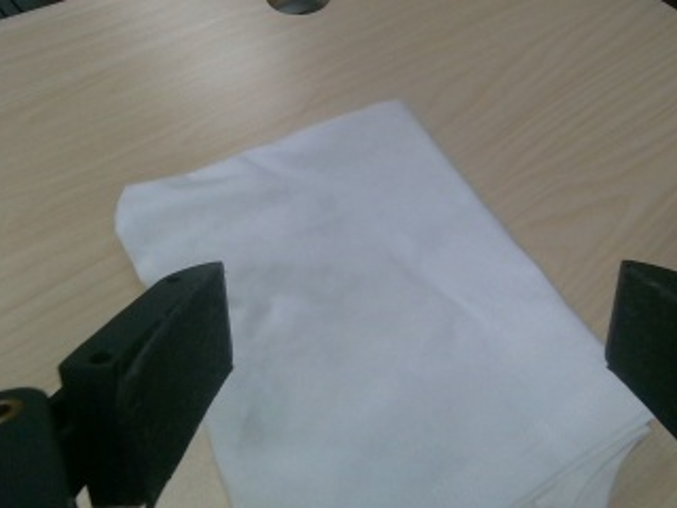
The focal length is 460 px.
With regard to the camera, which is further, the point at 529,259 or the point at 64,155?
the point at 64,155

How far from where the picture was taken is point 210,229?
0.831ft

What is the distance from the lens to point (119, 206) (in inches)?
10.32

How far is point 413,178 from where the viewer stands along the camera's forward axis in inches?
10.38

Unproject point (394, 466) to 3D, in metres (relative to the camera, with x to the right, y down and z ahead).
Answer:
(0.022, 0.084, 0.180)

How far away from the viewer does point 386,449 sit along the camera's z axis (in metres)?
0.184

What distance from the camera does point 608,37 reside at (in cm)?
33.3

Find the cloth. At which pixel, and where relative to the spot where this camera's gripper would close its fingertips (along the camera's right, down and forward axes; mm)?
[379, 318], offset (2, 24, 110)

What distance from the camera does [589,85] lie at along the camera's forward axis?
307mm

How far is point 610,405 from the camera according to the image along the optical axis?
0.612ft

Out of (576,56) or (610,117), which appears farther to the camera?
(576,56)

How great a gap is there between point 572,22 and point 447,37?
0.103m

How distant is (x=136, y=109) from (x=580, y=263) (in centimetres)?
28.2

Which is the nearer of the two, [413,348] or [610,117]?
[413,348]

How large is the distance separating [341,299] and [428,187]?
0.083 m

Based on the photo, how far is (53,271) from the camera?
243 mm

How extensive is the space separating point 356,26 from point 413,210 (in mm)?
171

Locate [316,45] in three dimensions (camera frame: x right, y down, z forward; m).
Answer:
(-0.015, -0.149, 0.329)
